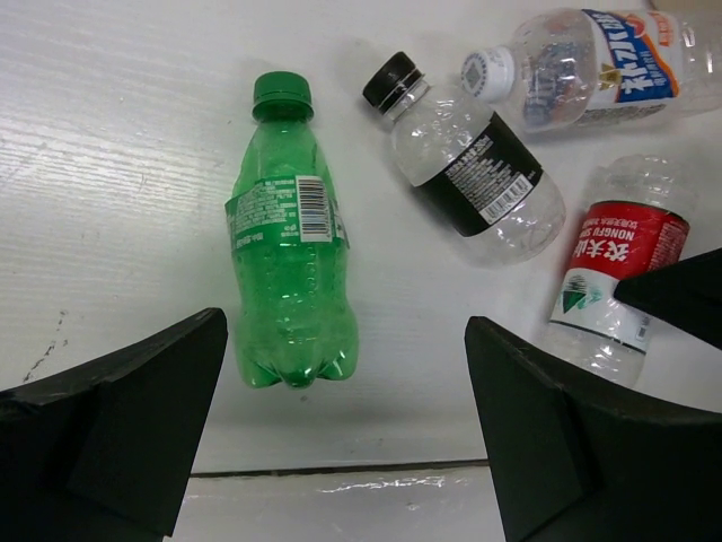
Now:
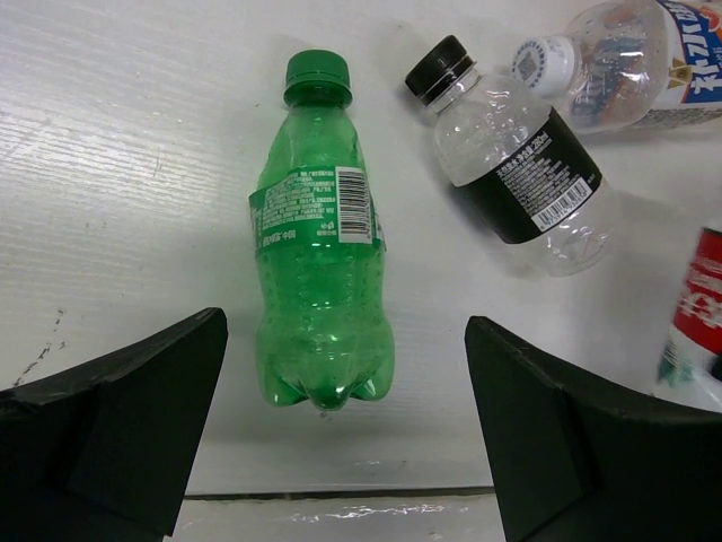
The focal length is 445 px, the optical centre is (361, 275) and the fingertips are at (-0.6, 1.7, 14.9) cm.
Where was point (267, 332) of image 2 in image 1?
[243, 323]
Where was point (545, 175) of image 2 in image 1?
[488, 174]
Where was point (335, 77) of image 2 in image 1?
[296, 95]
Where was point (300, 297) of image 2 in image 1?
[269, 291]
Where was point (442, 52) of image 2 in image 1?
[393, 67]
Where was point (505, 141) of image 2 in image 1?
[451, 145]
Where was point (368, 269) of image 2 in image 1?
[330, 264]
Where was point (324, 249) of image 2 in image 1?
[290, 248]
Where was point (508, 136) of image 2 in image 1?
[453, 140]
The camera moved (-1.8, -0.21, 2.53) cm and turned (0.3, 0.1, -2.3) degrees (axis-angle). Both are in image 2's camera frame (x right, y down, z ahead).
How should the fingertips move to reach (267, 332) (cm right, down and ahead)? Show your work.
Match in image 1: (243, 323)
Lens distortion: small
With the camera's turn undone = (243, 323) rotated by (-0.3, -0.1, 2.3) degrees = (240, 321)
Disparity in x = 240 - 267 = -27 px
Pixels from centre = 240 - 361 = -121 px
Depth = (focal length * move right - pixels from centre * move ahead) / disparity = (445 * (-1.8) - (-121) * 2.53) / (-27) = (-801 - (-306.13)) / (-27) = -494.87 / (-27) = 18.3 cm
Right of the camera = (x - centre x) * depth / focal length = (267 - 361) * 18.3 / 445 = -3.9 cm
Down from the camera = (y - centre y) * depth / focal length = (332 - 275) * 18.3 / 445 = 2.3 cm
Offset = (right, down, depth) - fingertips = (-3.9, 2.3, 18.3) - (-0.6, 1.7, 14.9) = (-3.3, 0.6, 3.4) cm
If I closed now, would that point be between the fingertips? no
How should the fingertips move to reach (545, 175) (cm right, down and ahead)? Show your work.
Match in image 1: (488, 174)
Lens distortion: small
With the camera's turn undone = (488, 174) rotated by (-0.3, -0.1, 2.3) degrees = (491, 182)
Disparity in x = 491 - 545 = -54 px
Pixels from centre = 491 - 361 = 130 px
Depth = (focal length * move right - pixels from centre * move ahead) / disparity = (445 * (-1.8) - 130 * 2.53) / (-54) = (-801 - 328.9) / (-54) = -1129.9 / (-54) = 20.9 cm
Right of the camera = (x - centre x) * depth / focal length = (545 - 361) * 20.9 / 445 = 8.6 cm
Down from the camera = (y - centre y) * depth / focal length = (175 - 275) * 20.9 / 445 = -4.7 cm
Offset = (right, down, depth) - fingertips = (8.6, -4.7, 20.9) - (-0.6, 1.7, 14.9) = (9.2, -6.4, 6.0) cm
If I closed now, would that point be between the fingertips? no
